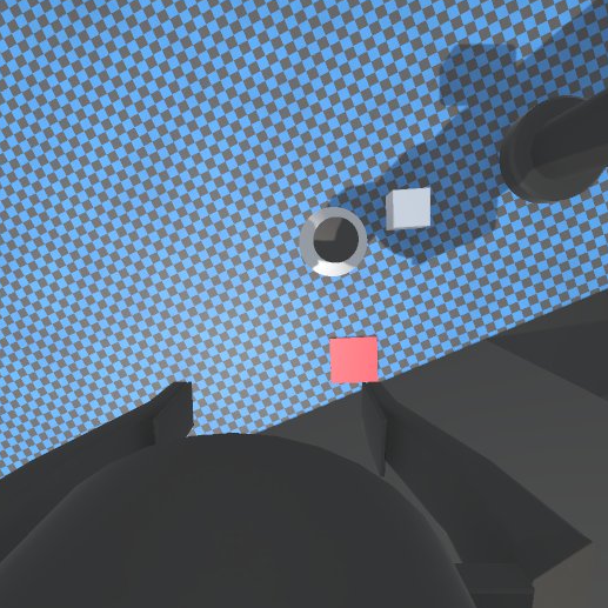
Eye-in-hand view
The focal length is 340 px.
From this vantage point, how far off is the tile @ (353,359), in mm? 367 mm
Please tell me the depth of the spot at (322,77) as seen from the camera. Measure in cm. 33.2 cm
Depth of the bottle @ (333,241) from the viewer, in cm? 22.9 cm
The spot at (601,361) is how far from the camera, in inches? 47.2 in
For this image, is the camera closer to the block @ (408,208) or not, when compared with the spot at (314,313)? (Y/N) Y
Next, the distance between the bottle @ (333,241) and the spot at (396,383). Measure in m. 1.022 m
